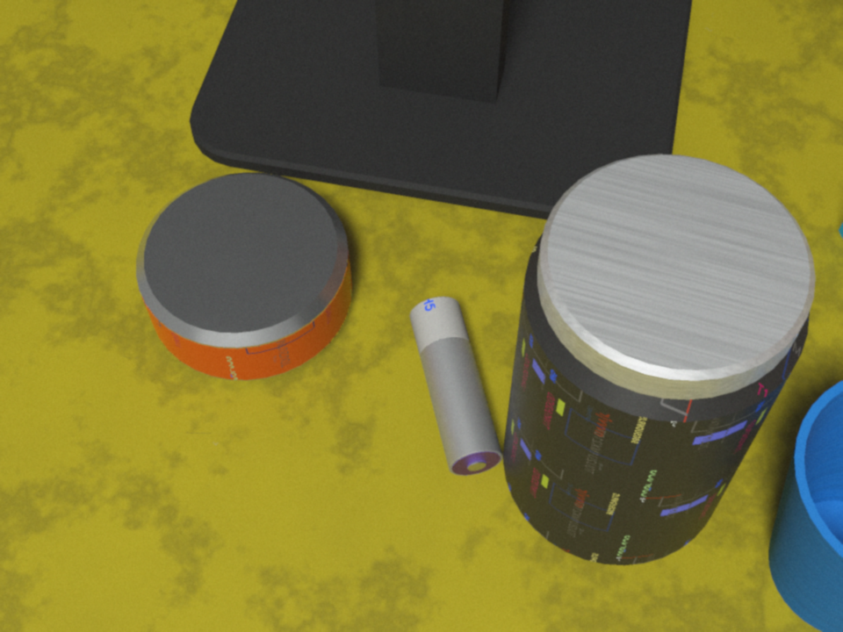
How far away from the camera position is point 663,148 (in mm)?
517

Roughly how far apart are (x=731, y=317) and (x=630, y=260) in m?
0.032

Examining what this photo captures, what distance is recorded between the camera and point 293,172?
516 millimetres

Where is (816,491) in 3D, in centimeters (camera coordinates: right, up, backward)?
(14.6, -6.5, -42.6)

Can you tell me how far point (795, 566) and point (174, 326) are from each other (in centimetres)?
24.1

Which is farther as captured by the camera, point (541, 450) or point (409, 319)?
point (409, 319)

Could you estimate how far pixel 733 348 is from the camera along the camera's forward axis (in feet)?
1.013

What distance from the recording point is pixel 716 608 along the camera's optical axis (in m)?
0.418

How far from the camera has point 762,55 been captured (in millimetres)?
559

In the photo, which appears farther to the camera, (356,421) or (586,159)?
(586,159)

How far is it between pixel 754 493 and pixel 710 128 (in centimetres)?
18.2

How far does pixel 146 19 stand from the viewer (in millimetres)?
575

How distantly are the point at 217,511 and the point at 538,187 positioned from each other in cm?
19.6

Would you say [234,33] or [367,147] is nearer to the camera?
[367,147]

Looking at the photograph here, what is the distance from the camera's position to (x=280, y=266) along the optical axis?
45.5 cm

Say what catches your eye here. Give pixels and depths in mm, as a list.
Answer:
- battery (455, 387): 442 mm

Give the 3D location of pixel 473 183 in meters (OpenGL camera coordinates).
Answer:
(0.023, 0.058, -0.507)

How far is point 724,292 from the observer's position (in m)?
0.318
